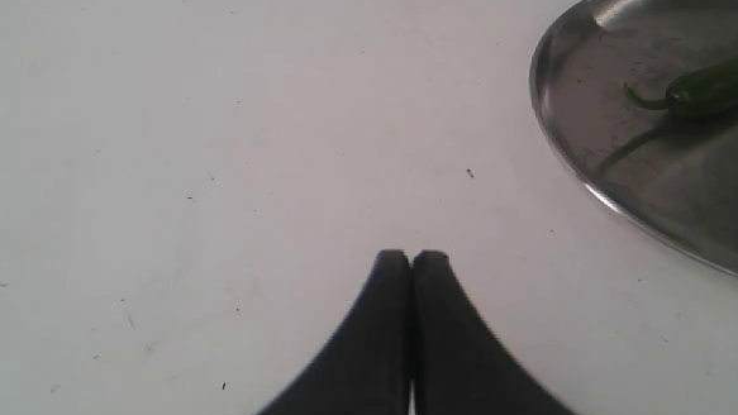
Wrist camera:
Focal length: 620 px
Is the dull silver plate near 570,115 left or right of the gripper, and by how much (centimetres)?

9 cm right.

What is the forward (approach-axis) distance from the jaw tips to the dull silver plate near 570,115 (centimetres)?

22 cm.

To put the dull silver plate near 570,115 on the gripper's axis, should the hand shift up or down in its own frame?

Down.

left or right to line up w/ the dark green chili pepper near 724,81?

Right.

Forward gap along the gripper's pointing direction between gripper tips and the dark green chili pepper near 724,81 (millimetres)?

215 mm.

